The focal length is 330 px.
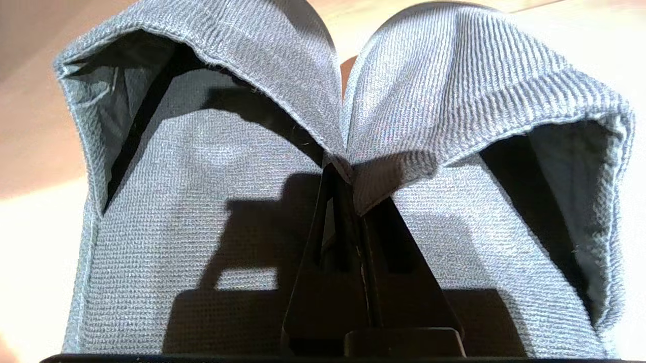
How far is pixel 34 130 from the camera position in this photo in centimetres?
36.5

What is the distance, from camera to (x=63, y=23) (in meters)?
0.350

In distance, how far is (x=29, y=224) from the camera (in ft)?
1.235

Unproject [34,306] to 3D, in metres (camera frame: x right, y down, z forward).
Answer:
(-0.341, 0.148, 0.387)

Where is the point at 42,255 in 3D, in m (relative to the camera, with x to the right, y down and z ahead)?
(-0.325, 0.086, 0.380)

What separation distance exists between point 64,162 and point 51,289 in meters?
0.152

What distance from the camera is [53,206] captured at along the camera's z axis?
0.374 meters

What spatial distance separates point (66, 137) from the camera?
36.5 centimetres

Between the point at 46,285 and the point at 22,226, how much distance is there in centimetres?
7.4

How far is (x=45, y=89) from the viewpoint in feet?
1.177

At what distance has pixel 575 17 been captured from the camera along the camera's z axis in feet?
1.120

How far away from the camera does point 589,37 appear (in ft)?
1.127

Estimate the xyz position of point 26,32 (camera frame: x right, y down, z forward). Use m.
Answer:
(-0.317, -0.159, 0.352)

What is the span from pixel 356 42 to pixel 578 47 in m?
0.236

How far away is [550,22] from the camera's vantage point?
34.2 centimetres

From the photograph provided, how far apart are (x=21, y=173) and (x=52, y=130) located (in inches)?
2.48
